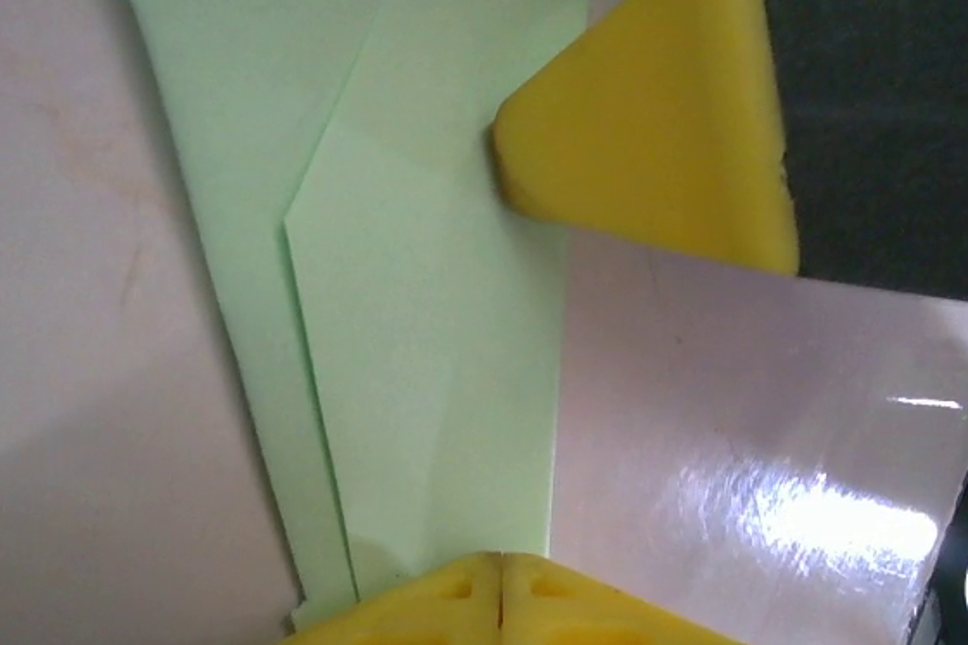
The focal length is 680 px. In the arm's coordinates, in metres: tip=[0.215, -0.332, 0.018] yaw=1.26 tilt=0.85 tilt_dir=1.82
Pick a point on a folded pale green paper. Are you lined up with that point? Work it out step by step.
Folded pale green paper: pixel (405, 270)
Where the gripper would land if lowered straight down: (476, 580)
Gap right in the picture ≈ -0.013 m
Gap up in the picture ≈ 0.043 m
Picture right, in the arm's axes = (cos(yaw), sin(yaw)) = (cos(1.26), sin(1.26)) = (0.306, 0.952)
Picture up, in the arm's axes = (-sin(yaw), cos(yaw)) = (-0.952, 0.306)
Move = gap right × picture right + gap up × picture up = -0.013 × (0.306, 0.952) + 0.043 × (-0.952, 0.306) = (-0.045, 0.001) m
Goal = tip + move = (0.215, -0.332) + (-0.045, 0.001) = (0.170, -0.331) m
Length of the move = √((-0.045)² + 0.001²) = 0.045 m
Lined up (within 0.02 m)? 0.045 ≥ 0.02, so no
